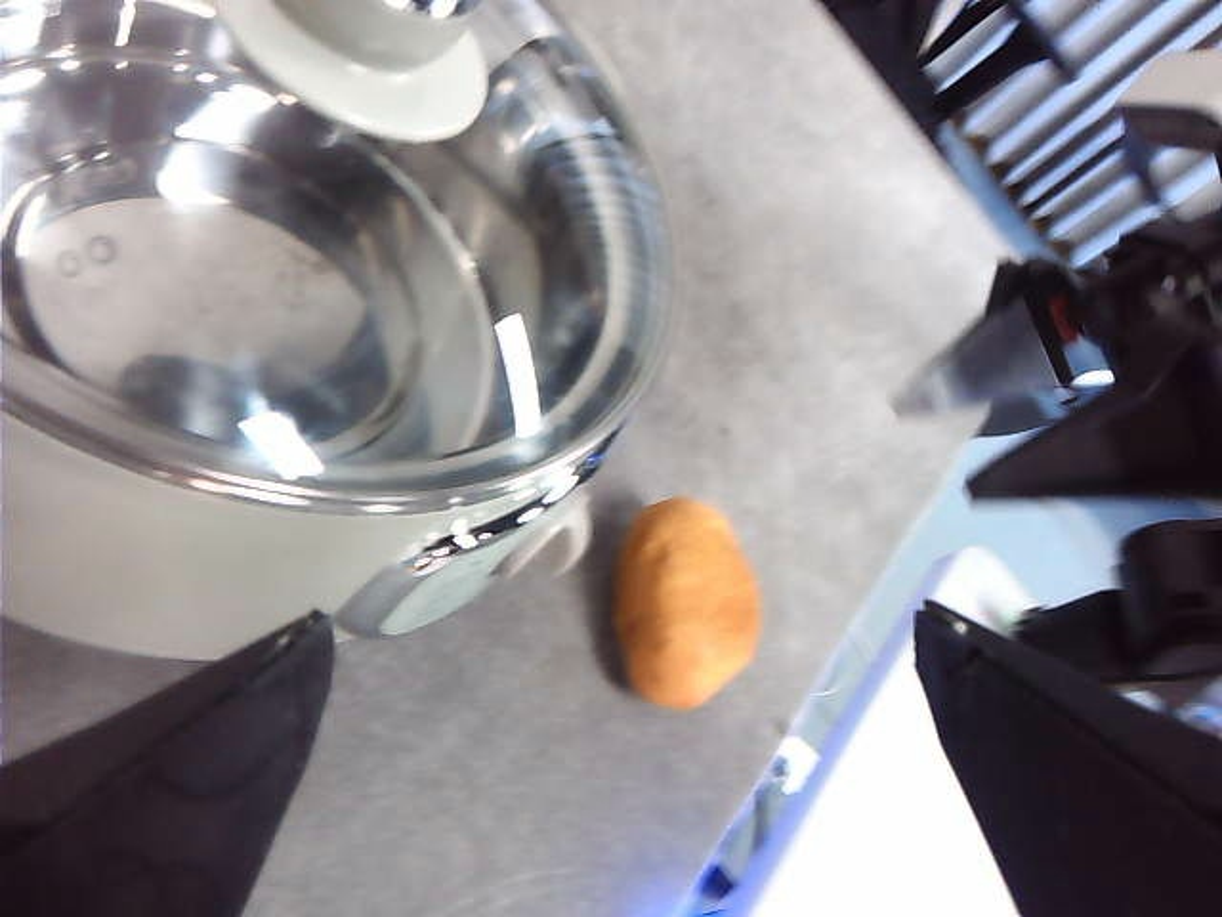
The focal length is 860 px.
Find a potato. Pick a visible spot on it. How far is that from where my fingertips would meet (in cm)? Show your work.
Where the fingertips would meet: at (624, 634), depth ≈ 13.3 cm
Potato: at (684, 581), depth ≈ 37.4 cm
Ahead = object depth - fingertip depth = 37.4 - 13.3 = 24.1 cm
Right of the fingertips ≈ 2.6 cm
Down from the fingertips ≈ 2.6 cm
Distance = √(ahead² + right² + down²) = √(24.1² + 2.6² + 2.6²) = 24.4 cm
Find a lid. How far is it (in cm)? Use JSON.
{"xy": [273, 304], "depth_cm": 33.5}
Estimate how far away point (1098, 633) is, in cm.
50.5
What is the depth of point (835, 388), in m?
0.563
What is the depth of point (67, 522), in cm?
19.3
